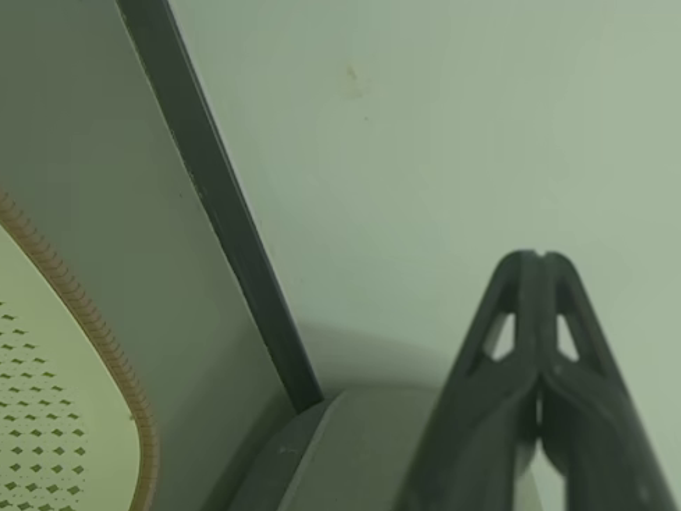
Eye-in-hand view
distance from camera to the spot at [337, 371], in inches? 33.6 inches
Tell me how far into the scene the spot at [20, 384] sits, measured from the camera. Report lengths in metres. 0.477 metres
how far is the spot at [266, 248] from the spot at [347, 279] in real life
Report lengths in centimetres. 9.4 centimetres
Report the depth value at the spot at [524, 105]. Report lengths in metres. 0.604 metres
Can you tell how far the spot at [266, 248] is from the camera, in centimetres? 78.7 centimetres
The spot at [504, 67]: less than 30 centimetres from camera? no
